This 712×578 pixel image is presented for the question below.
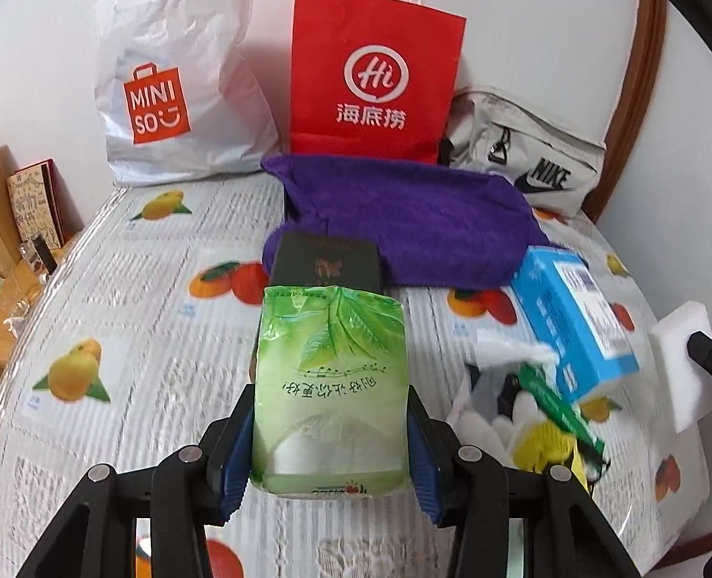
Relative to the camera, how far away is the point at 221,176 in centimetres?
40.6

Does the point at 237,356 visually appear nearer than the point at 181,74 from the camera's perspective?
Yes

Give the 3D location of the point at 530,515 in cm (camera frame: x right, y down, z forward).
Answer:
(5.0, 6.0, 6.1)

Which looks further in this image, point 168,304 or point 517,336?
point 517,336

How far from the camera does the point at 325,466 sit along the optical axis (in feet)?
0.279

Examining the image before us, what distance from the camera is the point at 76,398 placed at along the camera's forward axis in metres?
0.169

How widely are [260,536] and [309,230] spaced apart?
0.896ft

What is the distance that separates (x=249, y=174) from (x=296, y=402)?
40.4cm

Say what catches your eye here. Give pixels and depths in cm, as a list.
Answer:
- dark box [327,262]: 22.4 cm
- white Miniso bag [173,85]: 26.4 cm
- table [126,314]: 23.3 cm
- purple towel [408,220]: 38.2 cm

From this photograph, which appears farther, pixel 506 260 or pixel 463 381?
pixel 506 260

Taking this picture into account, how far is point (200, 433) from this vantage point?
181 millimetres

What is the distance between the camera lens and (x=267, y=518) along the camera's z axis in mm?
153

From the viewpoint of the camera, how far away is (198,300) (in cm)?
25.8

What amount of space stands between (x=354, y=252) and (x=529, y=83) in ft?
1.873

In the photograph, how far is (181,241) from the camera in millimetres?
306

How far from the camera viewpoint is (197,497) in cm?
5.8

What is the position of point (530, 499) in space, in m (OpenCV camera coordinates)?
(0.048, 0.053, 0.061)

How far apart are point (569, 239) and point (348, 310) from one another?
20.56 inches
